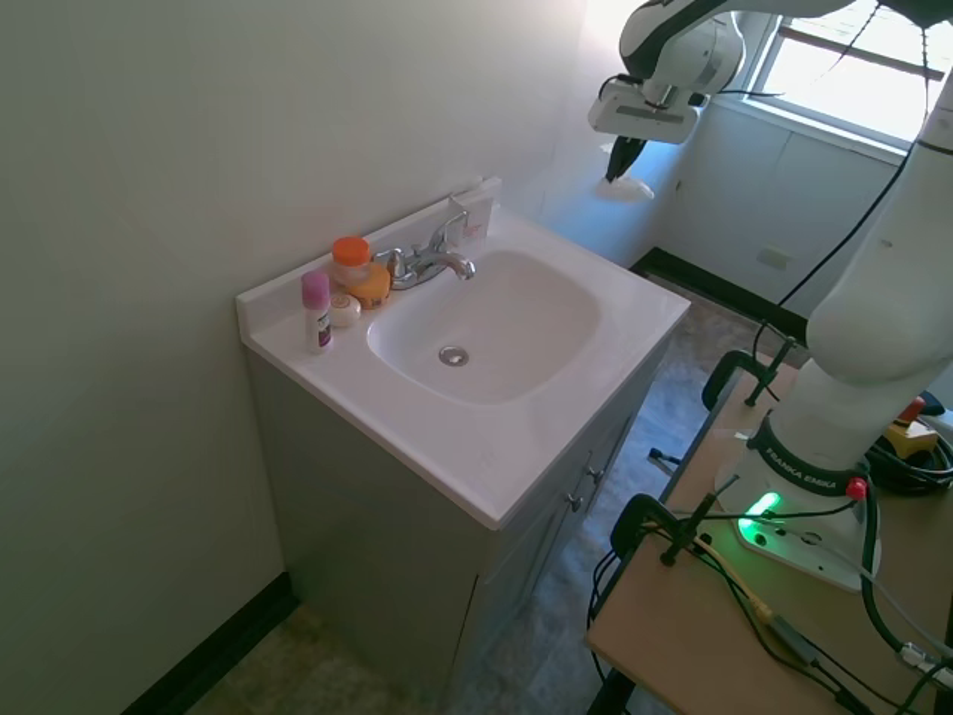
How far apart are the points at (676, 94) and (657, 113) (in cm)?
5.6
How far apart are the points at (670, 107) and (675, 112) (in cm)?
1.6
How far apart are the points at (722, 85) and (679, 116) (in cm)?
17.0
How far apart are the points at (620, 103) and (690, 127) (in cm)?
15.7
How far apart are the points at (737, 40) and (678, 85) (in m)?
0.093
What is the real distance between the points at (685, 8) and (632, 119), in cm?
27.2
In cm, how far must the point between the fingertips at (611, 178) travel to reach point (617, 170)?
2.7
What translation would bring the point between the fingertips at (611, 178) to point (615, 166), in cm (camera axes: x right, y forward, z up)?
0.0, -3.5, 1.1
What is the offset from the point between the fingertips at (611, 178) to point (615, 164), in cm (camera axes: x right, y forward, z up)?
0.0, -3.6, 1.4
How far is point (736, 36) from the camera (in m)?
0.836
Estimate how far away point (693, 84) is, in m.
0.867
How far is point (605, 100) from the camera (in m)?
0.975
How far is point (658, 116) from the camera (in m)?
1.024
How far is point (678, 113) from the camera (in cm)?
102.8
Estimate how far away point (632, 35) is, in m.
0.829
